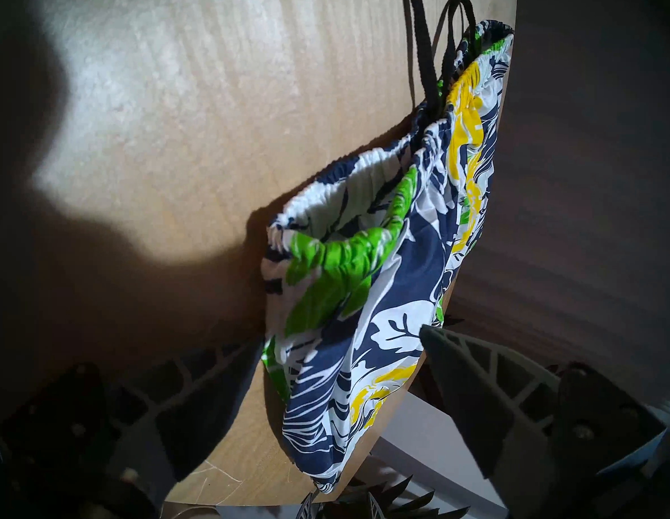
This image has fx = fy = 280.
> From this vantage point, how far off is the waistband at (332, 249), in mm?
82 millimeters
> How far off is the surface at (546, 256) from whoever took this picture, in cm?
102.2 centimeters
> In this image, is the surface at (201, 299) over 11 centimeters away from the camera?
No
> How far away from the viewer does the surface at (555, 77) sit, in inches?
25.8 inches
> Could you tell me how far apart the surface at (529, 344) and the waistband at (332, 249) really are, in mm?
1682 millimeters
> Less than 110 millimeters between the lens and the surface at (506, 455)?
Yes
